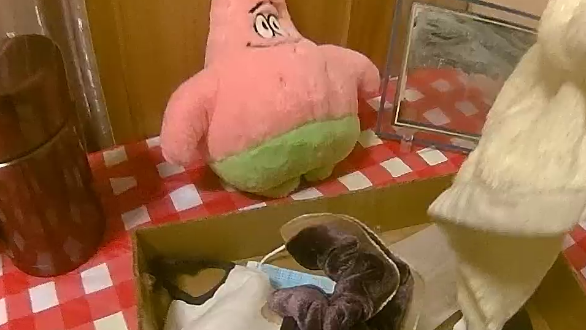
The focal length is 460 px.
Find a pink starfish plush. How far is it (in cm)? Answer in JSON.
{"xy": [269, 85], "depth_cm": 37.7}
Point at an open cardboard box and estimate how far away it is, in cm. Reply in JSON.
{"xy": [575, 314], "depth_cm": 33.8}
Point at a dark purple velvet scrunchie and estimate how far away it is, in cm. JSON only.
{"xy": [343, 282], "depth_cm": 15.7}
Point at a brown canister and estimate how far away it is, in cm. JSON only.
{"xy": [20, 152], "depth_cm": 28.1}
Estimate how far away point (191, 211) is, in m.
0.435
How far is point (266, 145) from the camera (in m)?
0.394
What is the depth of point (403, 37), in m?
0.464
